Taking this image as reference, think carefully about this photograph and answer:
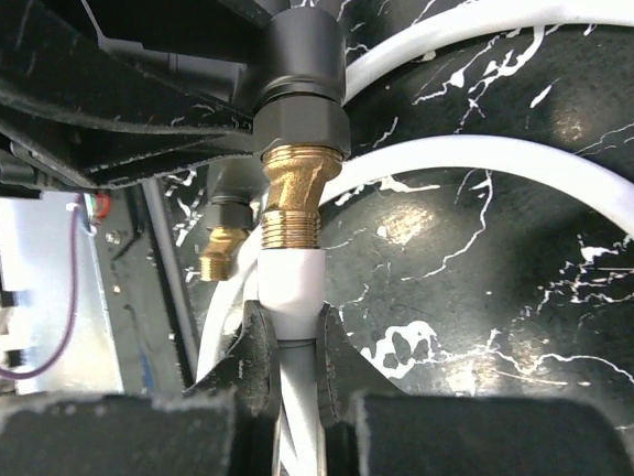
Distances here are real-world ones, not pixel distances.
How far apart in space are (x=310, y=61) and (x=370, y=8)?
0.134m

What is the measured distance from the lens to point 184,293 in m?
0.371

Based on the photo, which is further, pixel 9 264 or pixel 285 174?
pixel 9 264

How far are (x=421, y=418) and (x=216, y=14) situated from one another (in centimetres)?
14.4

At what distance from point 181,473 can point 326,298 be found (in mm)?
229

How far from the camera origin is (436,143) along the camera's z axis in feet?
0.658

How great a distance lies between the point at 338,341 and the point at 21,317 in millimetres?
811

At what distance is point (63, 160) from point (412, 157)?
14.7 centimetres

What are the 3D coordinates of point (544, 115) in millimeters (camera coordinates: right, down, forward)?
(94, -51, 180)

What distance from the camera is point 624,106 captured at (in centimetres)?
16.2

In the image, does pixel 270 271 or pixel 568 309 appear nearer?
pixel 270 271

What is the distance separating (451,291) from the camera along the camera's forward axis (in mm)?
207

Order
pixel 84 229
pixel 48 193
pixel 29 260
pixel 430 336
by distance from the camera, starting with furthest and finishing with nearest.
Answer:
pixel 29 260 > pixel 48 193 > pixel 84 229 > pixel 430 336

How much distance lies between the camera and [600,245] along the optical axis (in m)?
0.166

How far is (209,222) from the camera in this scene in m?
0.265

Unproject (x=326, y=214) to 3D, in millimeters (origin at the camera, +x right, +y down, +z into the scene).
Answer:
(5, -14, 260)

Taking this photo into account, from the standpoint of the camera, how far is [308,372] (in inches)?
5.23

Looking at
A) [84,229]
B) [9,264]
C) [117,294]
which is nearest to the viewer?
[117,294]

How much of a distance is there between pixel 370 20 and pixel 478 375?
0.630 feet

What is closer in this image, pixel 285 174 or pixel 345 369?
pixel 345 369

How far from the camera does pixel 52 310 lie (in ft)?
1.992

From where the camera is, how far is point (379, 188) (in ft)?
0.769

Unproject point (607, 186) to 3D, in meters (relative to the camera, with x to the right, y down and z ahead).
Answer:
(0.104, -0.018, 0.156)
